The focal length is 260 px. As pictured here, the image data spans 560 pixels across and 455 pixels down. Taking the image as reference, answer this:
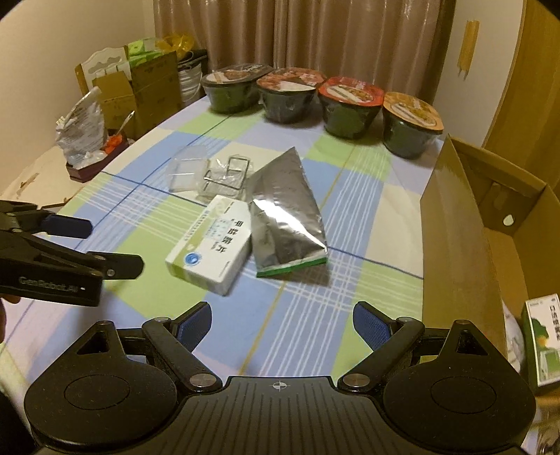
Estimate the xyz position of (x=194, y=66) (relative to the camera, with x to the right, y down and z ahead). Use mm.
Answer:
(-491, -1018, 1214)

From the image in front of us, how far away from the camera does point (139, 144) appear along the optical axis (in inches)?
18.59

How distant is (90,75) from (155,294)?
54.92 inches

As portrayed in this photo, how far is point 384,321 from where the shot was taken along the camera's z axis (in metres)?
0.10

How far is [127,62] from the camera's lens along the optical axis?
0.79 meters

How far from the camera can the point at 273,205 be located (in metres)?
0.28

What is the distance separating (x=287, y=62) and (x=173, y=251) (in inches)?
55.64

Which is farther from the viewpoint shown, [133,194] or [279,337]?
[133,194]

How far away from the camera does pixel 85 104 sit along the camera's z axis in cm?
76.6

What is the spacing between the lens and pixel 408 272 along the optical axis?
0.961 feet

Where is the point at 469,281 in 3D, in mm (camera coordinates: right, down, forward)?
(154, 32, 170)

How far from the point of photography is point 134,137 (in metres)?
1.03

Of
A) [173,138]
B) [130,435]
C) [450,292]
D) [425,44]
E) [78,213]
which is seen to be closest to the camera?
[130,435]

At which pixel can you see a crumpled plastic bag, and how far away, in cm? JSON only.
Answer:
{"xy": [82, 130], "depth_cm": 82.6}

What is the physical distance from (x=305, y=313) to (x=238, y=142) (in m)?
0.35

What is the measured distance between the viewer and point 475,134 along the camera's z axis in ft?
1.81

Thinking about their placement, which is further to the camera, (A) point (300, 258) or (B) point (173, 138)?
(B) point (173, 138)

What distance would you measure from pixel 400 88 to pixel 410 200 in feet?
3.86
